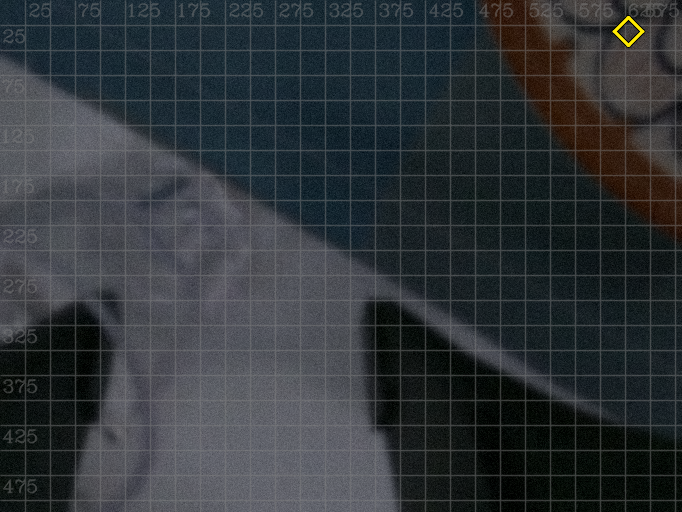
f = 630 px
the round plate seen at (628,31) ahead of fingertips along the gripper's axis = 1.7 inches.
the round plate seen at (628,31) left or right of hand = Right.
